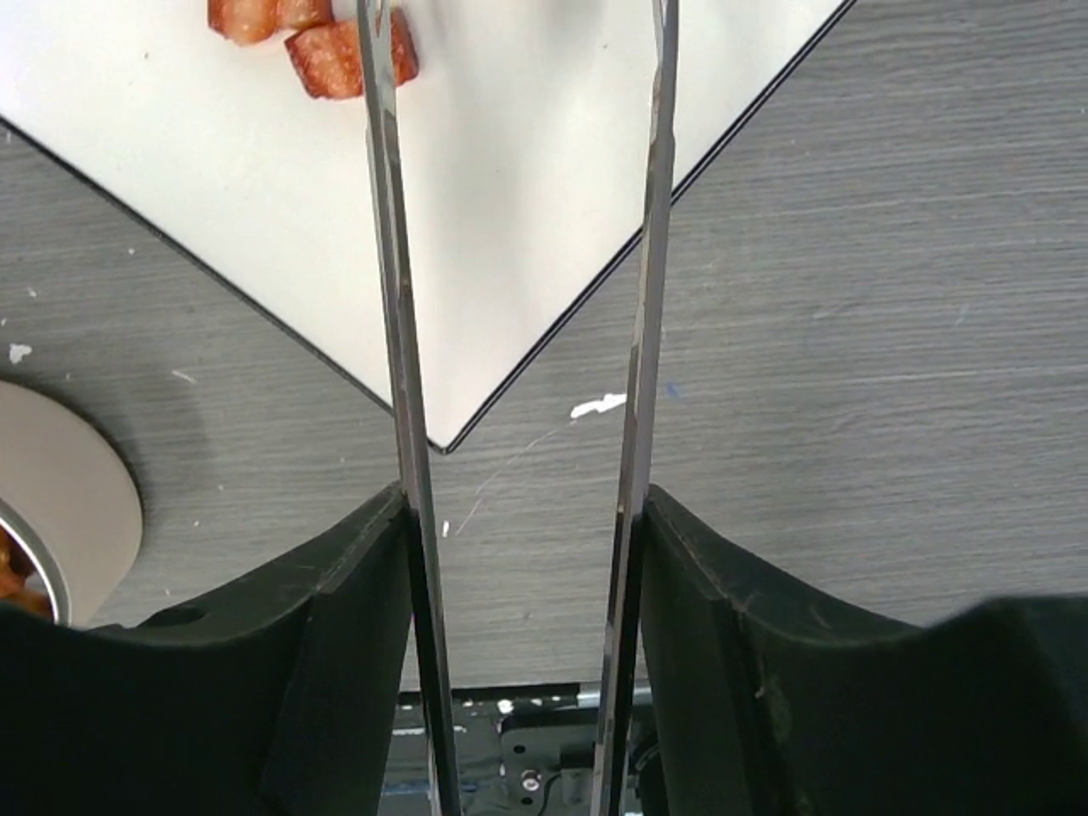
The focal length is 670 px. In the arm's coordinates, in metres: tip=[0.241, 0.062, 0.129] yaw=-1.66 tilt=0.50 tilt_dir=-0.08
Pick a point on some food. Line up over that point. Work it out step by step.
Food: pixel (323, 46)
Where the gripper would land: (530, 363)
Offset right in the picture ≈ -0.060 m
Offset up in the picture ≈ 0.102 m
Picture right, in the arm's axes = (cos(yaw), sin(yaw)) = (cos(-1.66), sin(-1.66)) = (-0.089, -0.996)
Picture up, in the arm's axes = (-sin(yaw), cos(yaw)) = (0.996, -0.089)
Move = offset right · picture right + offset up · picture up = -0.060 · (-0.089, -0.996) + 0.102 · (0.996, -0.089) = (0.107, 0.051) m
Target = tip + move = (0.241, 0.062) + (0.107, 0.051) = (0.348, 0.113) m
Distance to move = √(0.107² + 0.051²) = 0.119 m
Already lined up (within 0.02 m)? 0.119 ≥ 0.02, so no
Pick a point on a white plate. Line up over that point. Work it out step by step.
White plate: pixel (194, 126)
Where the gripper would land: (530, 363)
Offset right in the picture ≈ -0.109 m
Offset up in the picture ≈ 0.081 m
Picture right, in the arm's axes = (cos(yaw), sin(yaw)) = (cos(-1.66), sin(-1.66)) = (-0.089, -0.996)
Picture up, in the arm's axes = (-sin(yaw), cos(yaw)) = (0.996, -0.089)
Move = offset right · picture right + offset up · picture up = -0.109 · (-0.089, -0.996) + 0.081 · (0.996, -0.089) = (0.090, 0.101) m
Target = tip + move = (0.241, 0.062) + (0.090, 0.101) = (0.331, 0.163) m
Distance to move = √(0.090² + 0.101²) = 0.135 m
Already lined up (within 0.02 m)? 0.135 ≥ 0.02, so no
